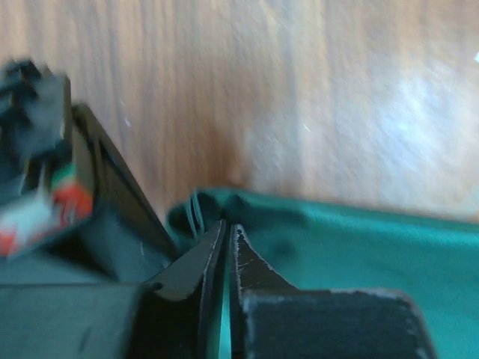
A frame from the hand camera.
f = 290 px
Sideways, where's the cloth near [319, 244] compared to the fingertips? 4.6 cm right
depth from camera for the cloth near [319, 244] 14.5 cm
